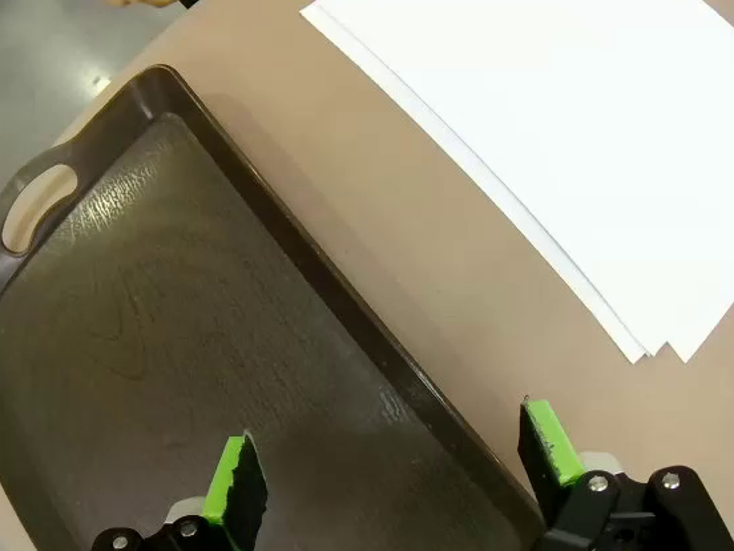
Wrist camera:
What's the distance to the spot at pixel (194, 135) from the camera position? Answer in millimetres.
roughly 278 mm
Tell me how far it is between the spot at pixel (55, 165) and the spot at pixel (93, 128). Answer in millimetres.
roughly 44 mm
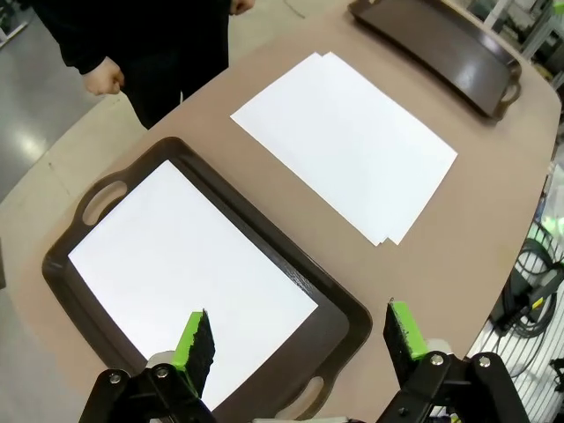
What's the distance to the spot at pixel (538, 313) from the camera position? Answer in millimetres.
roughly 590 mm
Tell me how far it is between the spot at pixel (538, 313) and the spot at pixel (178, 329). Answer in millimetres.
roughly 798 mm
